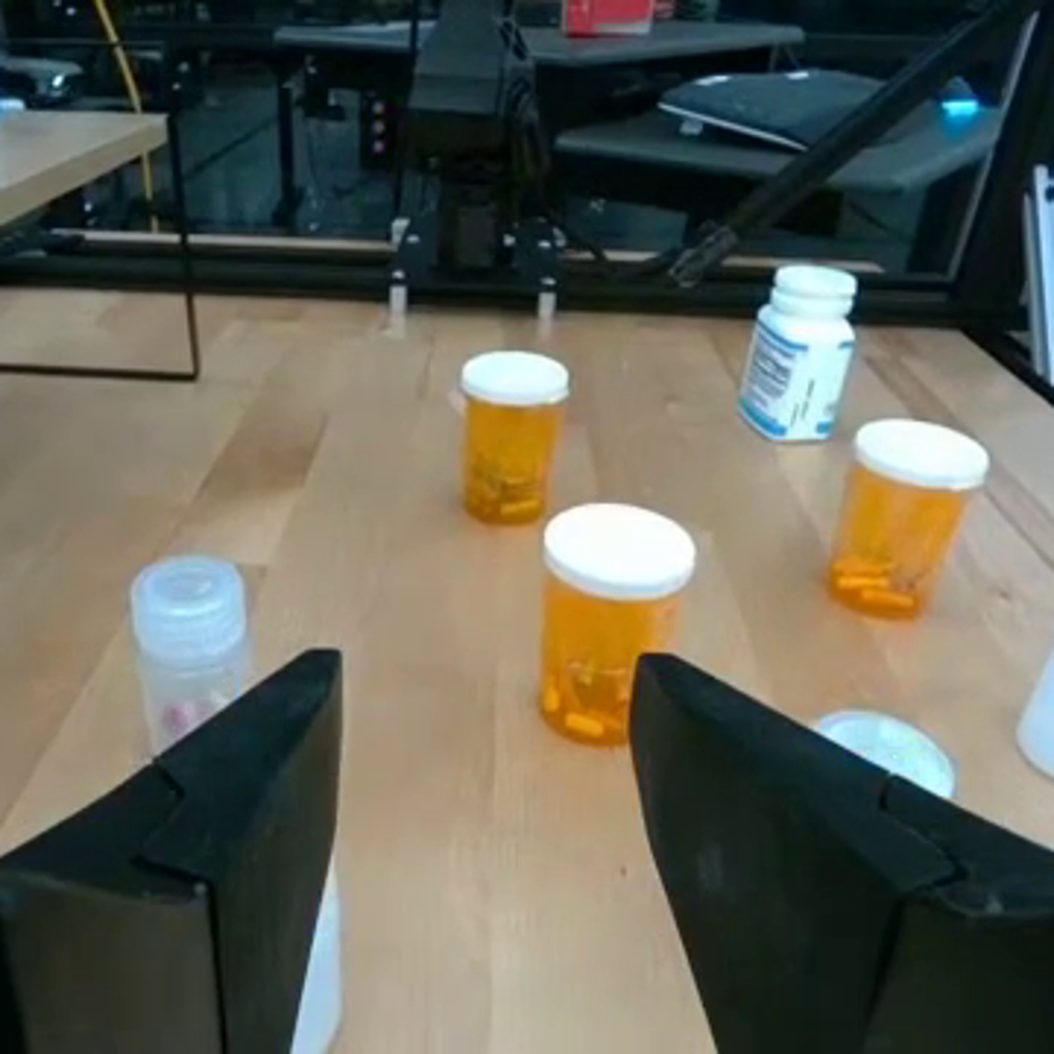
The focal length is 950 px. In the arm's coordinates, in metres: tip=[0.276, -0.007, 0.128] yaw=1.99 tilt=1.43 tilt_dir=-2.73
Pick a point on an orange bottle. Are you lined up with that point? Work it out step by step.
Orange bottle: at (619, 622)
Going straight down, the gripper lands: below the image
Error right in the image: about 0.056 m
Error up in the image: about 0.149 m
Image right, in the arm's axes = (cos(yaw), sin(yaw)) = (cos(1.99), sin(1.99)) = (-0.407, 0.913)
Image up, in the arm's axes = (-sin(yaw), cos(yaw)) = (-0.913, -0.407)
Move = error right * image right + error up * image up = 0.056 * (-0.407, 0.913) + 0.149 * (-0.913, -0.407) = (-0.159, -0.010) m
New position = tip + move = (0.276, -0.007) + (-0.159, -0.010) = (0.117, -0.017) m
Distance to move = sqrt((-0.159)^2 + (-0.010)^2) = 0.159 m
Lined up (within 0.02 m)? 0.159 >= 0.02, so no
